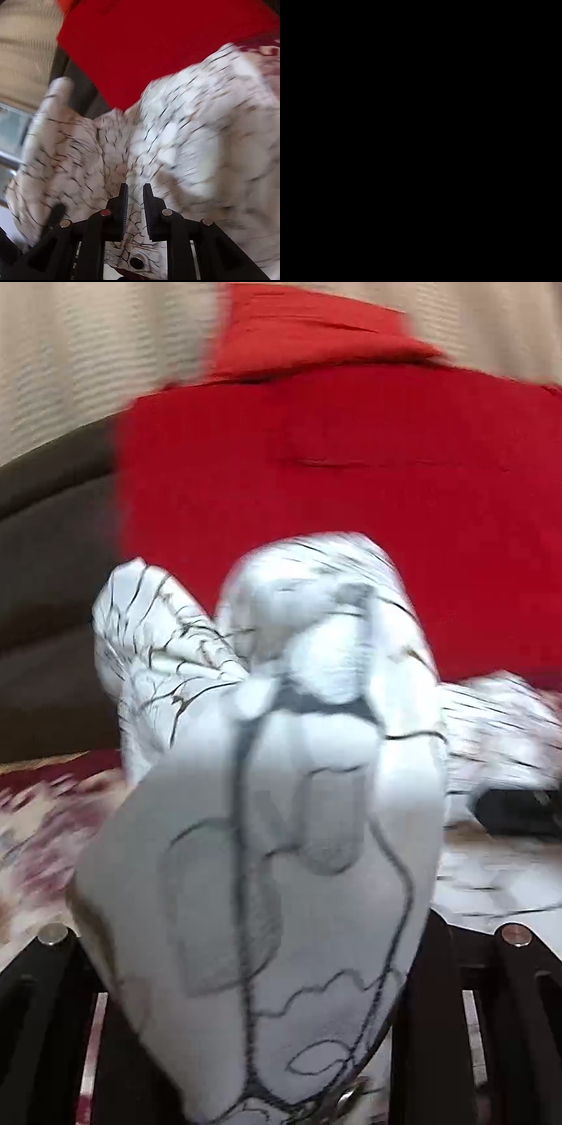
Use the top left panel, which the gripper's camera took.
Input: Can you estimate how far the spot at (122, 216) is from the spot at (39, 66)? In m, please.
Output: I'd say 0.964 m.
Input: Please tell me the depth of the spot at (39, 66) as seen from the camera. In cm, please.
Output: 57.0 cm or so.
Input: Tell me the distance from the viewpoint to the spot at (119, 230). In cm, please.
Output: 6.3 cm, roughly.
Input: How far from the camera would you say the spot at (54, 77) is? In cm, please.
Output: Its depth is about 52.8 cm.
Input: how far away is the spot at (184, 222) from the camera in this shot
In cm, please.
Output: I'd say 6.2 cm.
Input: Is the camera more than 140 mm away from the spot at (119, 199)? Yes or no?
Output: no
